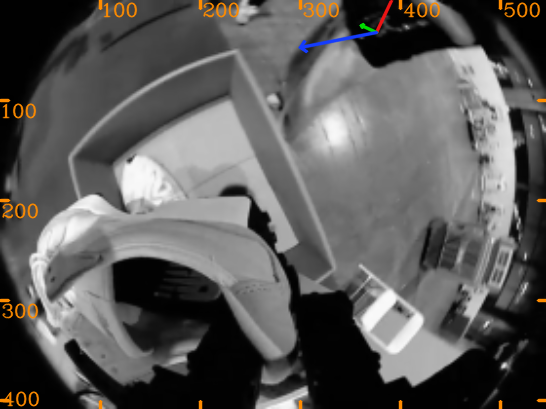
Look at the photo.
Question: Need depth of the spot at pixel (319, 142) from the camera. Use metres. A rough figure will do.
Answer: 1.2 m

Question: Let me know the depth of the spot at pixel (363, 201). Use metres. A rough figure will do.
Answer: 1.5 m

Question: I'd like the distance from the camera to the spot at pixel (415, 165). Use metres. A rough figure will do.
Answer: 1.7 m

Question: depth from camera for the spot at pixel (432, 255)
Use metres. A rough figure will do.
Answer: 1.9 m

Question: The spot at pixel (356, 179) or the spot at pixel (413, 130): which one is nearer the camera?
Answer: the spot at pixel (356, 179)

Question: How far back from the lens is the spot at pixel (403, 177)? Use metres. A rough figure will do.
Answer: 1.6 m

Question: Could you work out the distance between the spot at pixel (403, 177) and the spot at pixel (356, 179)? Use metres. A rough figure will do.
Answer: 0.7 m

